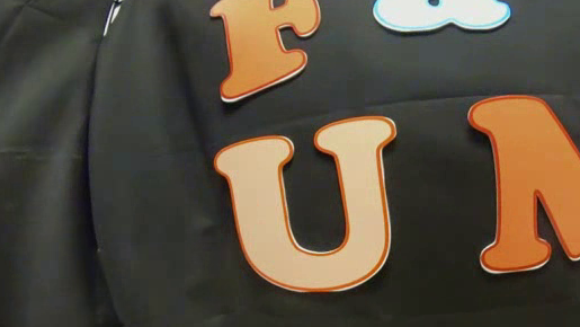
[INFO] the point at column 242, row 254 depth (from camera) (mm): 587
[INFO] the point at column 545, row 249 distance to camera (mm): 411
[INFO] the point at column 257, row 85 to the point at column 545, row 249 dist (mm): 561
[INFO] distance the point at column 253, row 123 to the point at column 242, row 254 (mm): 249
[INFO] the point at column 229, row 71 vs the point at column 442, row 153 farther: point at column 229, row 71
